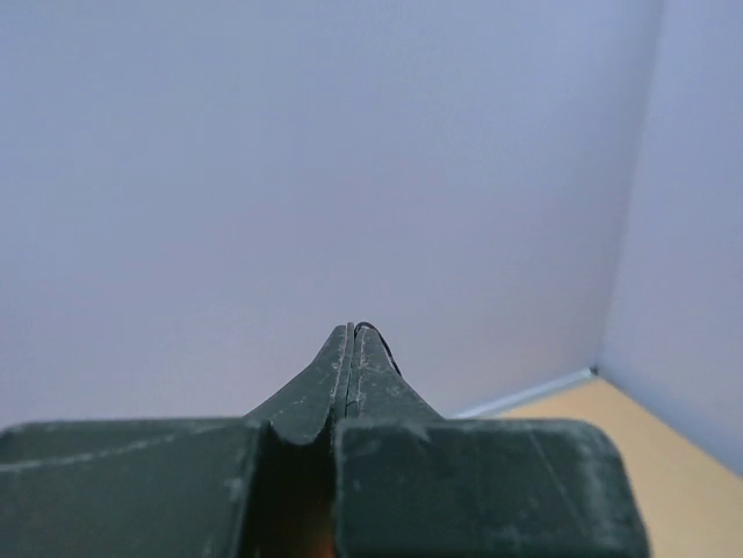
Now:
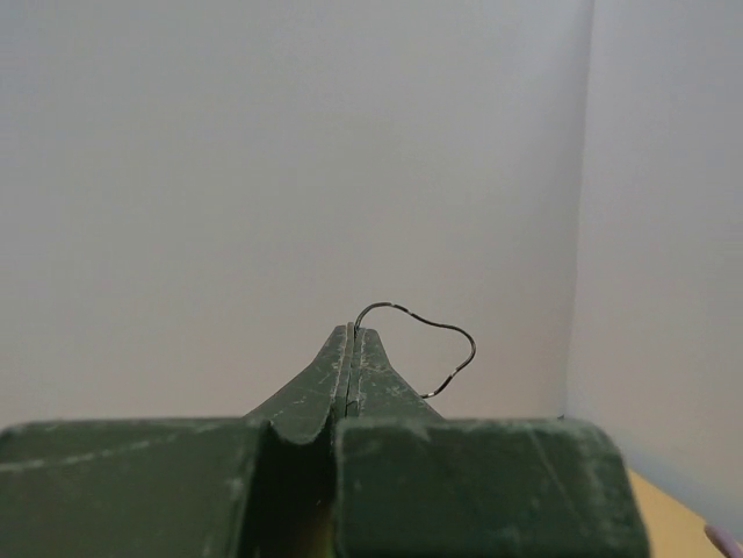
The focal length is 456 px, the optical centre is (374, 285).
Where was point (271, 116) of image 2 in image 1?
[313, 33]
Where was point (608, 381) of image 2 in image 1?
[653, 333]
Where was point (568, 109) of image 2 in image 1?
[640, 32]
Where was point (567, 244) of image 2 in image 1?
[622, 187]
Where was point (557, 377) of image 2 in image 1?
[598, 326]
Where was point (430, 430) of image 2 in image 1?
on the gripper
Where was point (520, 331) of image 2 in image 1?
[563, 277]
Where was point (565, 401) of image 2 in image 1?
[604, 351]
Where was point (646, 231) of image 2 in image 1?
[715, 173]
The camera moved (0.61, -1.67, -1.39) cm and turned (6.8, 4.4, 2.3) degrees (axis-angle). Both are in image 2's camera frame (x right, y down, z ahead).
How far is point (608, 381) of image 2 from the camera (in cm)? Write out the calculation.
Match in image 1: (653, 333)
Lens distortion: small
Without the rotation = (653, 333) rotated by (-6.8, -4.4, -2.3) degrees = (614, 375)
Shift in x = 614 - 608 = 6 px, too small to triangulate
Estimated depth ~ 93.5 cm
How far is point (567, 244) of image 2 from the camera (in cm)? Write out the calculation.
Match in image 1: (622, 187)
Lens distortion: small
Without the rotation = (622, 187) rotated by (-6.8, -4.4, -2.3) degrees = (571, 236)
Shift in y = 236 - 244 = -8 px, too small to triangulate
Estimated depth ~ 91.3 cm
